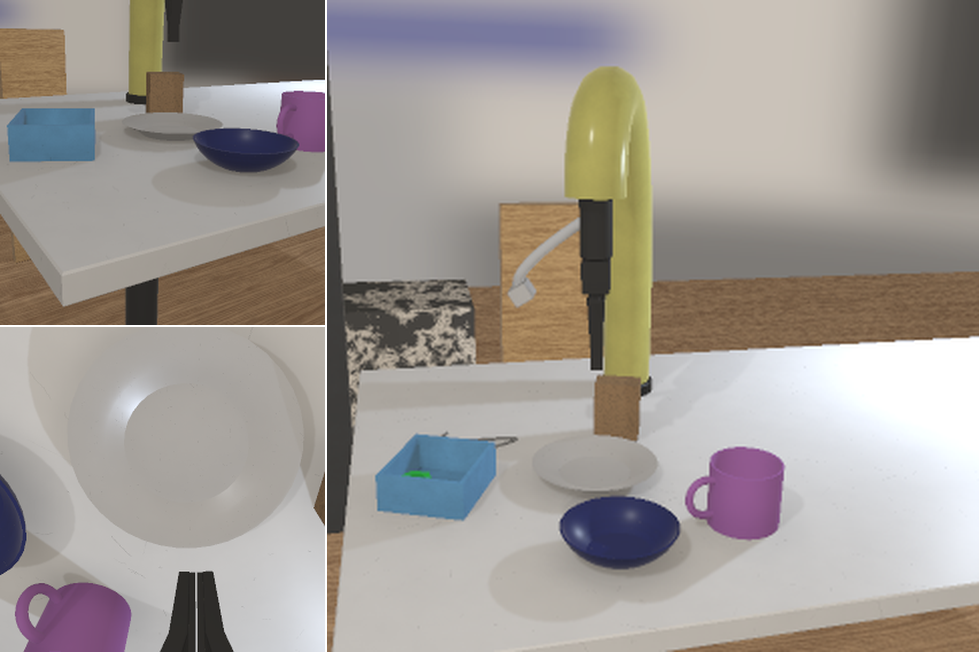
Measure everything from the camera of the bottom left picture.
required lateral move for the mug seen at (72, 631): left
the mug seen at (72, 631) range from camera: 11.0 inches
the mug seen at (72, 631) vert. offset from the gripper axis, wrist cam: 5.7 inches down
